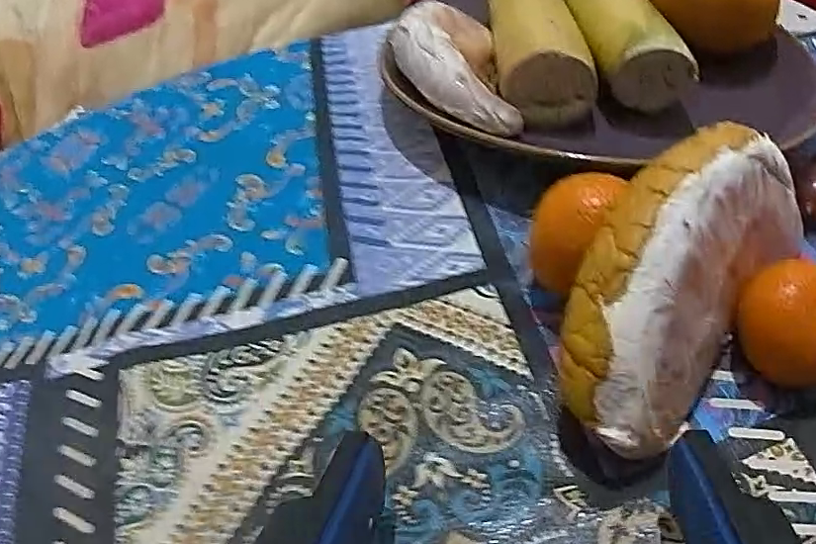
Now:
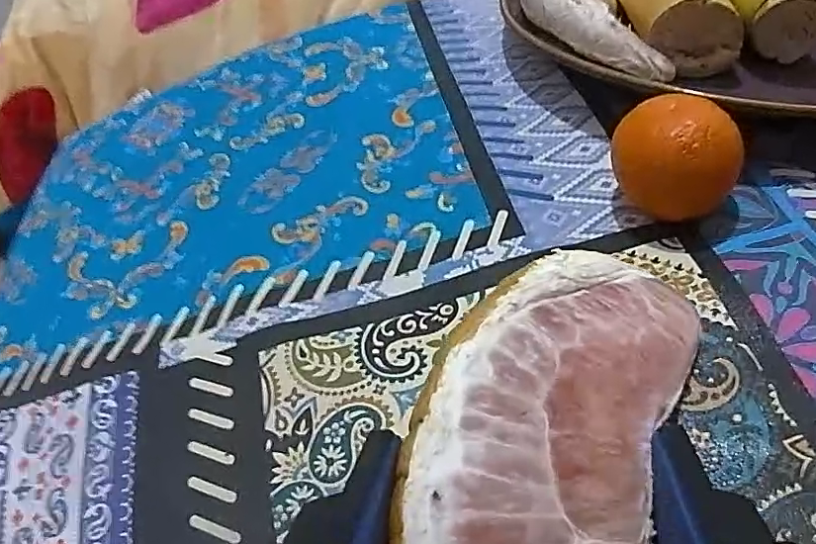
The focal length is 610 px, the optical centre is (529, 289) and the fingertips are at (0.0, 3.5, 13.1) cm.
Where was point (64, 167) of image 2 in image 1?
out of view
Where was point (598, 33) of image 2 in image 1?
[448, 86]
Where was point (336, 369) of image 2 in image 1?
[179, 390]
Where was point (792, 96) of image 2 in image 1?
[637, 148]
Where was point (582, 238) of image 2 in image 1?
[406, 285]
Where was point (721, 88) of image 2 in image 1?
[567, 140]
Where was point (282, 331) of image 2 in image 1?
[143, 353]
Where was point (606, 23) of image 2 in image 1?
[457, 76]
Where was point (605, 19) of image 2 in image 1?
[456, 72]
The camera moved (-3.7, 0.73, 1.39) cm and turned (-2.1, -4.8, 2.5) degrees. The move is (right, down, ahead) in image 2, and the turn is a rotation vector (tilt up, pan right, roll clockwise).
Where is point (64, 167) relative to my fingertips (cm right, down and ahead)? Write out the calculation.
Same point in image 1: out of view, so can't triangulate
Depth by eye ~ 22.5 cm
Right of the camera ~ -22.3 cm
Down from the camera ~ -5.9 cm
Offset = (right, down, depth) - fingertips = (-22.3, -5.9, 22.5) - (0.0, 3.5, 13.1) = (-22.3, -9.4, 9.4) cm
Would closing now pinch that exact spot? no
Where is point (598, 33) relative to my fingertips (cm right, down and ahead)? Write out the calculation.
Same point in image 1: (448, 86)
Lens distortion: too large to triangulate
Depth by eye ~ 18.5 cm
Right of the camera ~ 2.3 cm
Down from the camera ~ -8.3 cm
Offset = (right, down, depth) - fingertips = (2.3, -8.3, 18.5) - (0.0, 3.5, 13.1) = (2.3, -11.8, 5.4) cm
Would closing now pinch that exact spot? no
